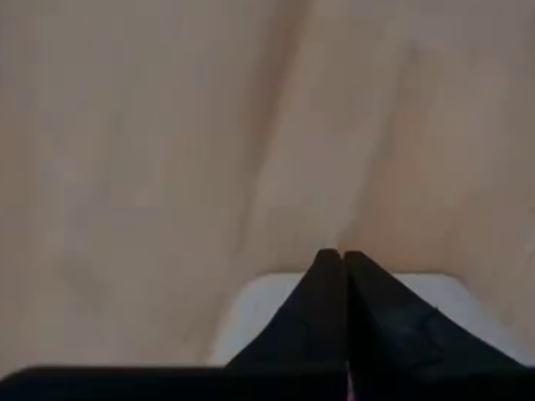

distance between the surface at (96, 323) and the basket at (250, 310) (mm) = 81
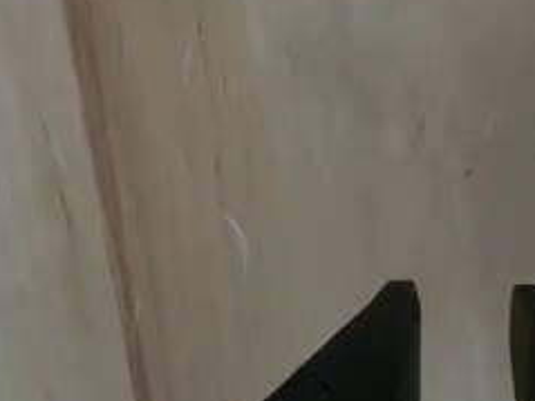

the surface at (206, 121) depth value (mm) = 185
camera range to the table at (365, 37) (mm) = 172
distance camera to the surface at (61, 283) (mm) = 201
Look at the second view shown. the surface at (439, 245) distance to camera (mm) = 173
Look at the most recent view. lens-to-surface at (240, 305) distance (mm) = 188
